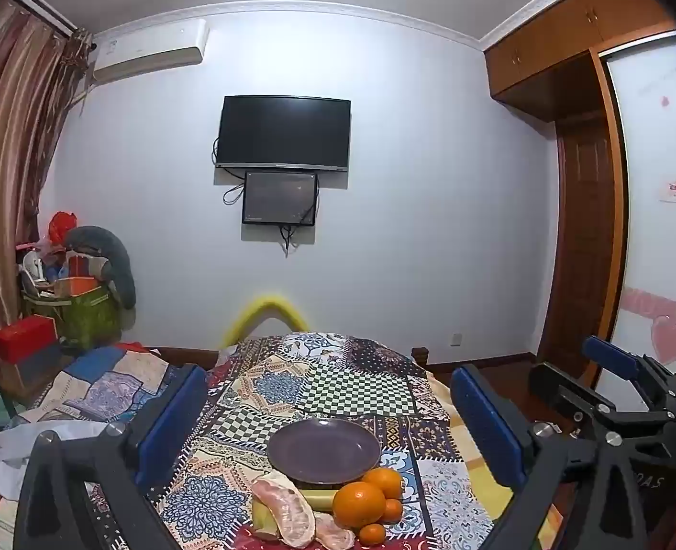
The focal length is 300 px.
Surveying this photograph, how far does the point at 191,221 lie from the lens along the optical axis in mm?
1516

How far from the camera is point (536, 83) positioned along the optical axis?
125.2 cm

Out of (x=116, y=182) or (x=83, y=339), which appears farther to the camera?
(x=116, y=182)

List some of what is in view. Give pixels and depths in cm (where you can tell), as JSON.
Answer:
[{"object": "empty purple plate", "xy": [323, 451], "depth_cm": 45.4}, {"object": "patchwork-covered table", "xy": [358, 386], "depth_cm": 70.6}, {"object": "banana", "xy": [317, 499], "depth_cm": 31.5}, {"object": "wooden wardrobe", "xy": [588, 261]}]

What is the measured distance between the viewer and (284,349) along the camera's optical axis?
79.9 centimetres

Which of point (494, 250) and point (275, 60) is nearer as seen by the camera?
point (275, 60)

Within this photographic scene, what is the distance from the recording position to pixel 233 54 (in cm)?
137.2

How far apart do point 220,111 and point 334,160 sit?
751 mm

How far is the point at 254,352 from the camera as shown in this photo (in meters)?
0.856

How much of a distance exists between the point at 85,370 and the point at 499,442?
3.807ft

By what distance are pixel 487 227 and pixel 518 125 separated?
3.002 feet

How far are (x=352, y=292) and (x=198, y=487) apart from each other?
58.08 inches

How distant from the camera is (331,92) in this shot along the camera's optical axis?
4.981 ft

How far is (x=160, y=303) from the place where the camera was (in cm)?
155.1

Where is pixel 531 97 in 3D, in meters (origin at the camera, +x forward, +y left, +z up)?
(1.453, -1.366, 1.258)

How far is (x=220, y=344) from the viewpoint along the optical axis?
165.2 cm

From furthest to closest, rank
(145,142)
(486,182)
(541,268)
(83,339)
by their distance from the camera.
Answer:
(541,268) → (486,182) → (145,142) → (83,339)

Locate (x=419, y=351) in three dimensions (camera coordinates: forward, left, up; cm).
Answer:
(116.2, -34.1, -31.5)
